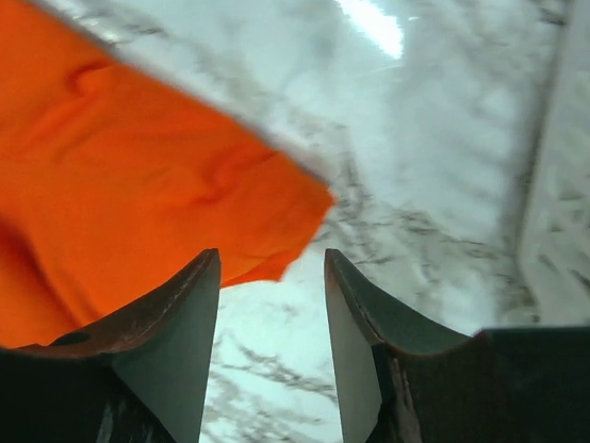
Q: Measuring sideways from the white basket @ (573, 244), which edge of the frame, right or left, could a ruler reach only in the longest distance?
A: left
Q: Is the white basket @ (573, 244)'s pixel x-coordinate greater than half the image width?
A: yes
